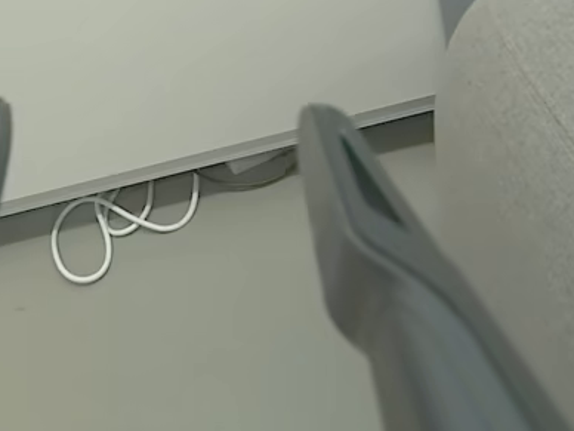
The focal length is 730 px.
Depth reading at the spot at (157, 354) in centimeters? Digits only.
76.2
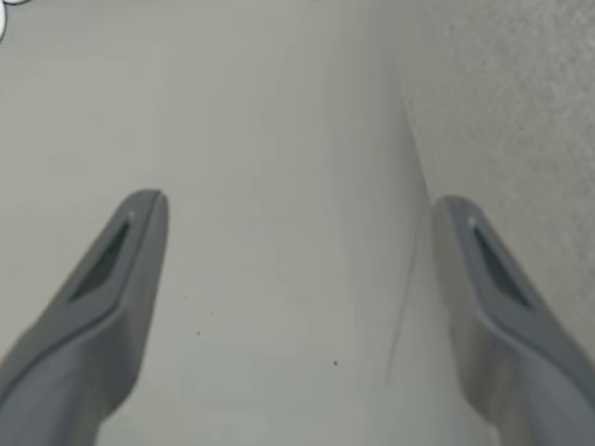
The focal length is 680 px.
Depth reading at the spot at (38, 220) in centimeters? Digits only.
53.1
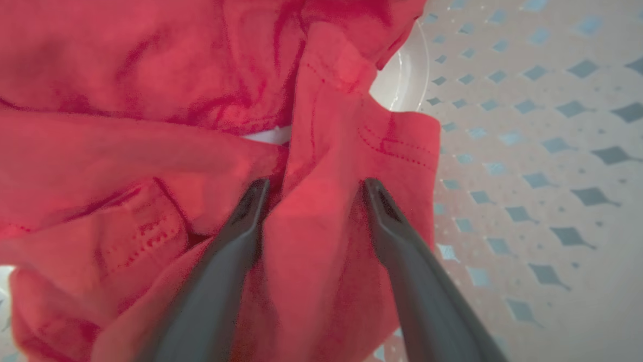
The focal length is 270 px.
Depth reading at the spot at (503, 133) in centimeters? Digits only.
9.3
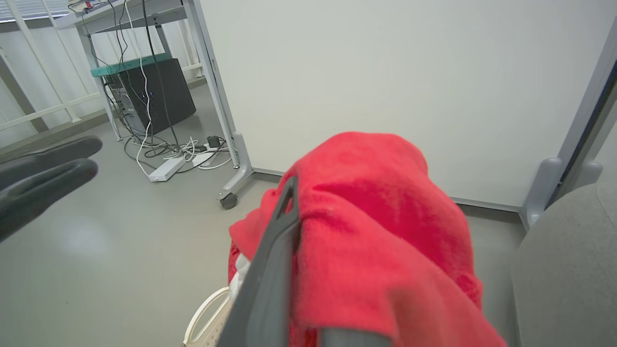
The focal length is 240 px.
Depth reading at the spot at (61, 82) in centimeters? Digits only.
200.5
